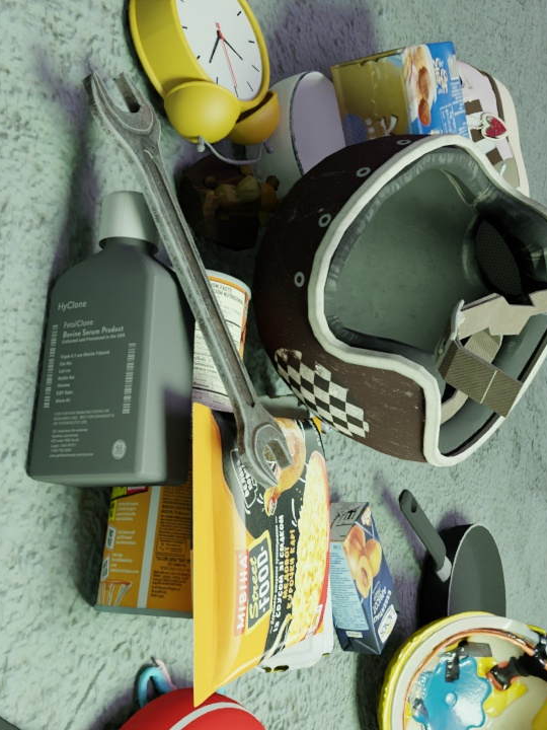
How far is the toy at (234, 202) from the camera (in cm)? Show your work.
Edge pixels: (177, 179), (269, 216)
True size across the view ~ 7.4 cm
Size in pixels = sqrt((269 - 177)**2 + (216 - 179)**2) = 99 px
Focal length ~ 930 px
Distance from the camera = focal length * true size / size in pixels = 930 * 7.4 / 99 = 69.5 cm
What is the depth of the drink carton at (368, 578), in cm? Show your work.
Edge pixels: (364, 502), (363, 653)
True size across the view ~ 13.8 cm
Size in pixels = sqrt((364 - 363)**2 + (653 - 502)**2) = 151 px
Distance from the camera = focal length * true size / size in pixels = 930 * 13.8 / 151 = 85.0 cm
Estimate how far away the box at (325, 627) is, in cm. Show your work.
Edge pixels: (297, 399), (293, 670)
True size across the view ~ 21.0 cm
Size in pixels = sqrt((297 - 293)**2 + (670 - 399)**2) = 271 px
Distance from the camera = focal length * true size / size in pixels = 930 * 21.0 / 271 = 72.1 cm
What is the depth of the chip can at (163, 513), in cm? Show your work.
Edge pixels: (209, 269), (140, 615)
True size across the view ~ 22.7 cm
Size in pixels = sqrt((209 - 140)**2 + (615 - 269)**2) = 353 px
Distance from the camera = focal length * true size / size in pixels = 930 * 22.7 / 353 = 59.8 cm
